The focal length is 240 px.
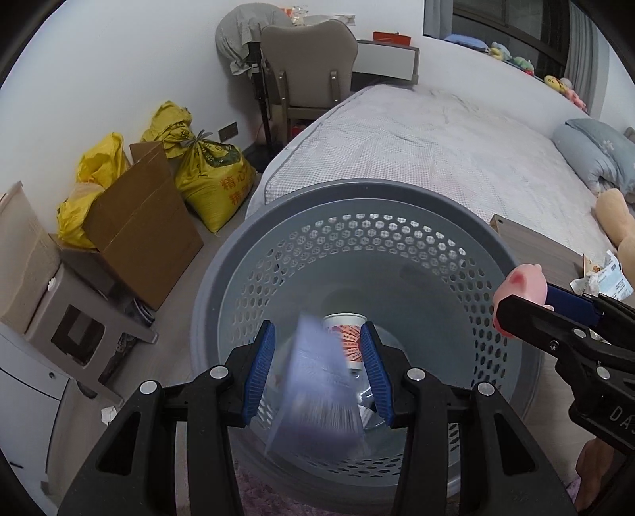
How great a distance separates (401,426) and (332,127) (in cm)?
70.3

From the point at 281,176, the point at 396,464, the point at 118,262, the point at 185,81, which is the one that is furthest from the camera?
the point at 185,81

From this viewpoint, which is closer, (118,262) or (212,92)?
(118,262)

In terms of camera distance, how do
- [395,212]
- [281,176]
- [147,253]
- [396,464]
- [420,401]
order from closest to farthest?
[420,401] → [396,464] → [395,212] → [281,176] → [147,253]

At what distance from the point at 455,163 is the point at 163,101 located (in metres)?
1.215

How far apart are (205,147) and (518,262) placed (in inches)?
46.99

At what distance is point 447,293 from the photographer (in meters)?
0.247

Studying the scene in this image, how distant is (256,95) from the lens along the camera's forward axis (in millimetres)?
1097

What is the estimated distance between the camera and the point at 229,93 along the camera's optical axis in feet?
3.660

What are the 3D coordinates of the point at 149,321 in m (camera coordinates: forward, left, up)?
(0.789, 0.673, -0.222)

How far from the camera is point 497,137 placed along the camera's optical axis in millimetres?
691

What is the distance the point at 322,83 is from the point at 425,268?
1089mm

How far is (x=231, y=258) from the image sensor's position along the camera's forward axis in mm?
181

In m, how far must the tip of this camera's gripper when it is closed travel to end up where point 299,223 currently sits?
0.127

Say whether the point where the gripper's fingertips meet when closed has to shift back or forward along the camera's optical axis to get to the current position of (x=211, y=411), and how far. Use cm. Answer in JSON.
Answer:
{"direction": "back", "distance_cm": 7.3}

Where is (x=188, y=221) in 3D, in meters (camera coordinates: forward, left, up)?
(0.912, 0.544, 0.186)

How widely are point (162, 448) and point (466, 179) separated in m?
0.617

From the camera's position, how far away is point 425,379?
7.3 centimetres

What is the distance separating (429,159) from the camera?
501 millimetres

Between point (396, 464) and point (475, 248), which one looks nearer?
point (396, 464)

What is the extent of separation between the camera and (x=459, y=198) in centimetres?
41.1

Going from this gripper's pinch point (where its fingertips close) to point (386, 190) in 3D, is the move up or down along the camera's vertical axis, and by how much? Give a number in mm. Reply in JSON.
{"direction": "up", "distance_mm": 109}

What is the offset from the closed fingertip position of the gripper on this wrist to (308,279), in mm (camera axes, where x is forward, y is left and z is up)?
(157, 10, 19)

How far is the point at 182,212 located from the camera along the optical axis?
2.815 feet

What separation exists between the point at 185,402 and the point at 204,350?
7.1 centimetres

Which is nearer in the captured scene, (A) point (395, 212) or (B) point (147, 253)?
(A) point (395, 212)

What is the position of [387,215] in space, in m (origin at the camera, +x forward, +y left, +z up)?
(0.244, -0.073, 0.053)
